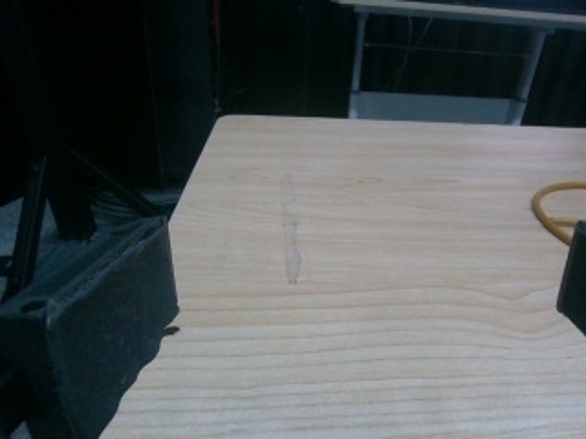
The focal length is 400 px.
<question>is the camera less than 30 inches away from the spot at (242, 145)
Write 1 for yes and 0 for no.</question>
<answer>1</answer>
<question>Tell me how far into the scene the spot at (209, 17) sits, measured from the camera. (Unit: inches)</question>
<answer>approximately 51.7 inches</answer>
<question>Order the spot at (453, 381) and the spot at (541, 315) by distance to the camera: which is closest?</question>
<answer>the spot at (453, 381)</answer>
